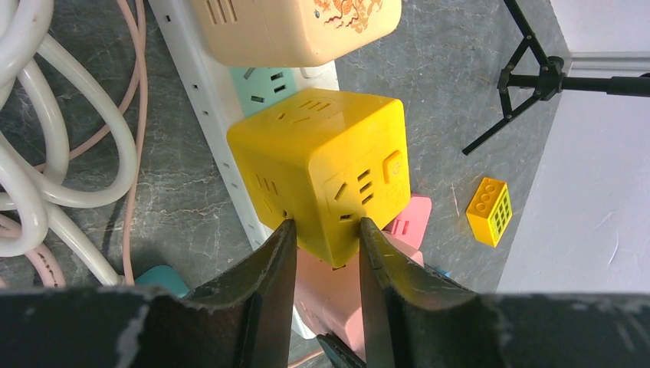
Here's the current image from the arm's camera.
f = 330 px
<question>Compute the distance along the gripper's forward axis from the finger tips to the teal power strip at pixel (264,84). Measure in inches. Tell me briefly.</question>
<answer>It's 2.3in.</answer>
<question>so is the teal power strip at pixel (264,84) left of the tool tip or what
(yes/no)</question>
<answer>Yes.</answer>
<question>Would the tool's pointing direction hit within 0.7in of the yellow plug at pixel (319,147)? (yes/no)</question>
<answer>No.</answer>
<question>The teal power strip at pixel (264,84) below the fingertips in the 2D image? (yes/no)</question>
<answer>No.</answer>
